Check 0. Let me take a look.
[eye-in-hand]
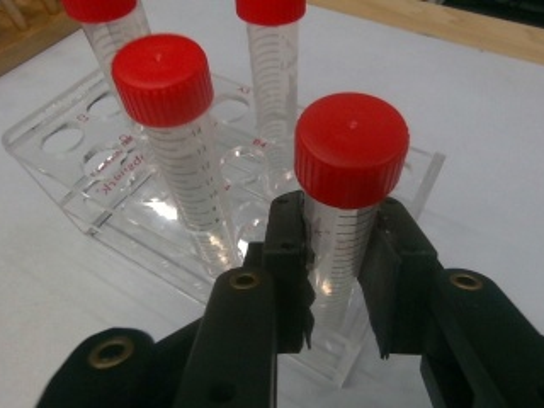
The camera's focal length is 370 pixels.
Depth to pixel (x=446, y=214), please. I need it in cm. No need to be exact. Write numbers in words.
twenty centimetres
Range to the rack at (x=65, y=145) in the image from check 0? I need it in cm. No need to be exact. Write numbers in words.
fifteen centimetres
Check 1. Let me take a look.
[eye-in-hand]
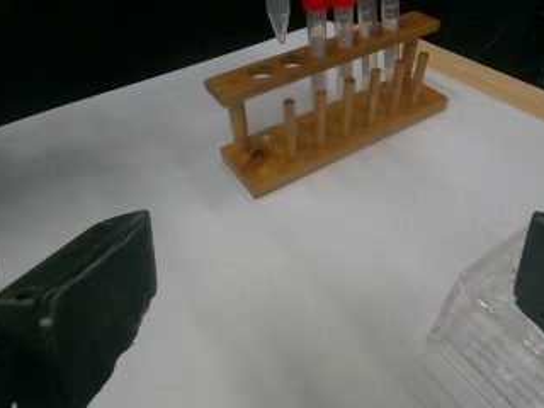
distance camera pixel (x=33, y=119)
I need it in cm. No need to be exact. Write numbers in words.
forty-four centimetres
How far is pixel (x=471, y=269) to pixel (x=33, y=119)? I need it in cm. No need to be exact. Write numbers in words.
forty-seven centimetres
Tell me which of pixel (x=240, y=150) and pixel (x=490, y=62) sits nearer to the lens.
pixel (x=240, y=150)
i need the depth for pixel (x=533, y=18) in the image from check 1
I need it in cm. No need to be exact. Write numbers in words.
one hundred twenty-six centimetres
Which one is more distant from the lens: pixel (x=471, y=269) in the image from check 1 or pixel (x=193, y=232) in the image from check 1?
pixel (x=193, y=232) in the image from check 1
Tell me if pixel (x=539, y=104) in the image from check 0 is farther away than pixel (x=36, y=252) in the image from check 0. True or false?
true
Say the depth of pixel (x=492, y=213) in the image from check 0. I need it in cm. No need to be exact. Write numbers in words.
twenty centimetres
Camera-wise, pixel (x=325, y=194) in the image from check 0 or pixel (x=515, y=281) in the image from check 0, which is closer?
pixel (x=325, y=194) in the image from check 0
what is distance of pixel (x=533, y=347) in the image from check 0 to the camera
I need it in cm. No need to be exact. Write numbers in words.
five centimetres
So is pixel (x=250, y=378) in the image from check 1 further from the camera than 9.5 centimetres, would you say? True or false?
true
